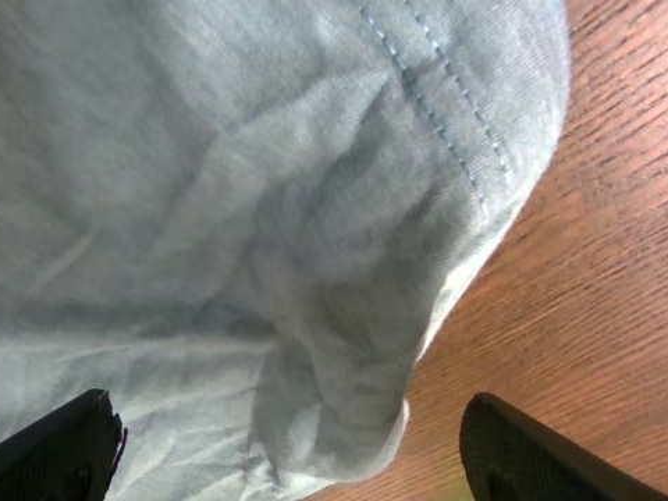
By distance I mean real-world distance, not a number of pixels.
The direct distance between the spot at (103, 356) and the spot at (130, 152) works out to 0.07 m.
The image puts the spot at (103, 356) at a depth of 0.13 m.
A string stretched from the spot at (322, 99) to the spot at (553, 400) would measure 0.10 m.
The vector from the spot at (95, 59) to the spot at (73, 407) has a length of 0.07 m.
